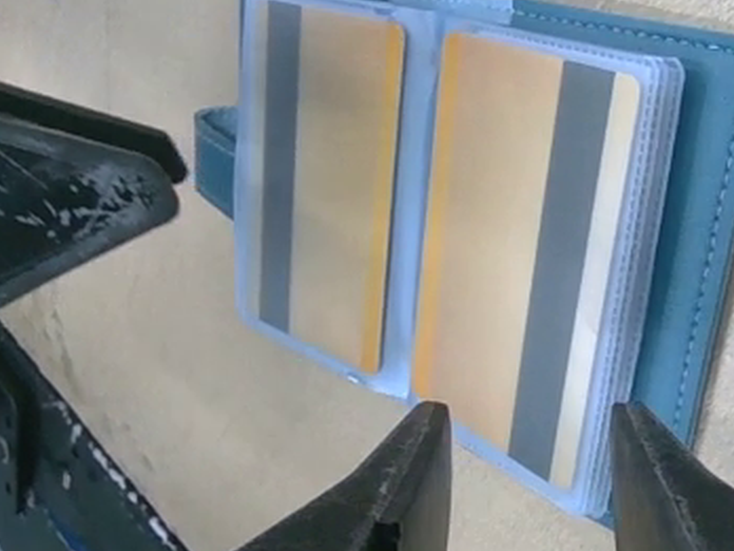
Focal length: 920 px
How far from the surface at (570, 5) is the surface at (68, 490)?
~351 mm
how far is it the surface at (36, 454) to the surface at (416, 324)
~311 mm
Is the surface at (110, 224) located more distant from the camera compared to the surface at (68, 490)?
No
